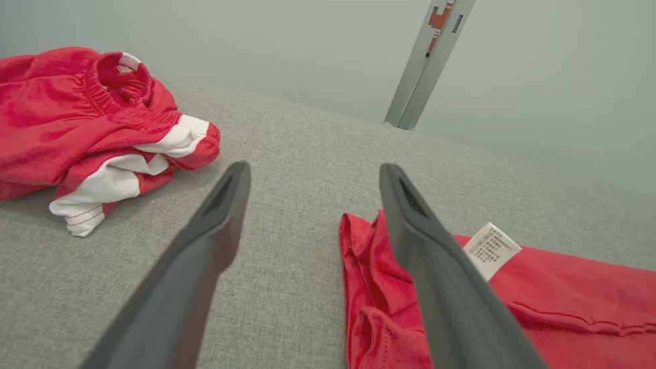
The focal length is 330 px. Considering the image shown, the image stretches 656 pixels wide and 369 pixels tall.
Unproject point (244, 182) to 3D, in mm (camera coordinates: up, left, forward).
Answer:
(1, 25, 96)

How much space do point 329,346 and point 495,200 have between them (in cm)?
24.3

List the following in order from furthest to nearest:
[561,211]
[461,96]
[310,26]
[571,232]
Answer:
[461,96]
[310,26]
[561,211]
[571,232]

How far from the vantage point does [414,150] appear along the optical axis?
0.397m

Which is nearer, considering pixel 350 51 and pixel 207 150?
pixel 207 150

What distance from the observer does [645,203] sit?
46.6 cm

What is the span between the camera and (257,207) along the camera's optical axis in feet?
0.813

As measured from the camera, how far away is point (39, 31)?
62.4cm

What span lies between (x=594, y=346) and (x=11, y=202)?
0.399 meters

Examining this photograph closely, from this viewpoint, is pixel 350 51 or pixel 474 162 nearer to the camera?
pixel 474 162

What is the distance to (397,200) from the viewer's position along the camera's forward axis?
0.294 ft

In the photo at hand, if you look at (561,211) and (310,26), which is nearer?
(561,211)

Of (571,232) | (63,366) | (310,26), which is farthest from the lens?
(310,26)

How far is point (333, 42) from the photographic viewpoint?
65.0 cm

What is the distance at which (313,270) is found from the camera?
0.221 metres

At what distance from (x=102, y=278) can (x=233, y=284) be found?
0.244ft

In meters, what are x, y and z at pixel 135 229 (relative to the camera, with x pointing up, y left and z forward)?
(-0.030, 0.126, 0.207)

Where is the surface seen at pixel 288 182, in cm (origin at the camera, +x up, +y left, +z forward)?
(0.2, 3.4, 27.9)

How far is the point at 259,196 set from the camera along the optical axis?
0.257 m

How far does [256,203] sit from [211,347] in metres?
0.107

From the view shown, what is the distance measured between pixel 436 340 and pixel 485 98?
2.509ft

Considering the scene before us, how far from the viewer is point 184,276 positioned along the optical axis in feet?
0.218

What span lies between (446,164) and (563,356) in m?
0.212
